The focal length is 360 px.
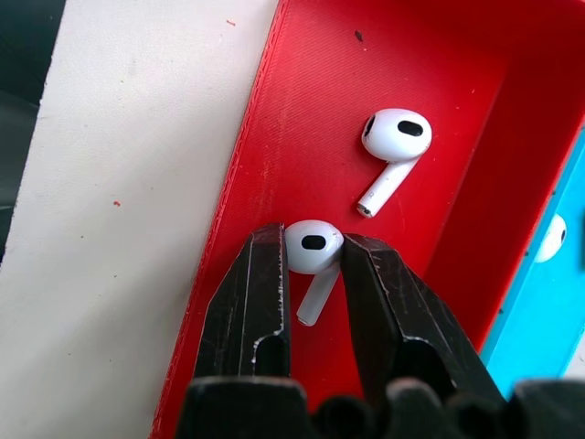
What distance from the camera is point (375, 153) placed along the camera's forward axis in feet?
0.328

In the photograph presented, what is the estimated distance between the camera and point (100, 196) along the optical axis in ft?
0.311

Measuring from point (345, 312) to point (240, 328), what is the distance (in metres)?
0.061

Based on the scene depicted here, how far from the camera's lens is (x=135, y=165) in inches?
3.75

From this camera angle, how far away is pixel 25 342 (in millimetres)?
98

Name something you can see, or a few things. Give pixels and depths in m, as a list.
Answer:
- red tray [366,55]: 0.099 m

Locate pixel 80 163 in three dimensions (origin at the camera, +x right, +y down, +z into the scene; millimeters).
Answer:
(-54, -14, 93)

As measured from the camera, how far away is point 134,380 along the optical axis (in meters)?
0.105

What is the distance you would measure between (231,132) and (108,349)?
7.1 centimetres

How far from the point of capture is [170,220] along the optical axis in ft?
0.325

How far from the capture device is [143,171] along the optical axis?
0.096 meters

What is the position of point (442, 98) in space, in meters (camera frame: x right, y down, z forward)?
(0.046, -0.036, 0.106)

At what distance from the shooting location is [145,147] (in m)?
0.095

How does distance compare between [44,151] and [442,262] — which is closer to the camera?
[44,151]

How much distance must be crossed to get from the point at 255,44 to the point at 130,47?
0.104 feet

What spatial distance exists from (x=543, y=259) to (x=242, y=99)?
0.360ft
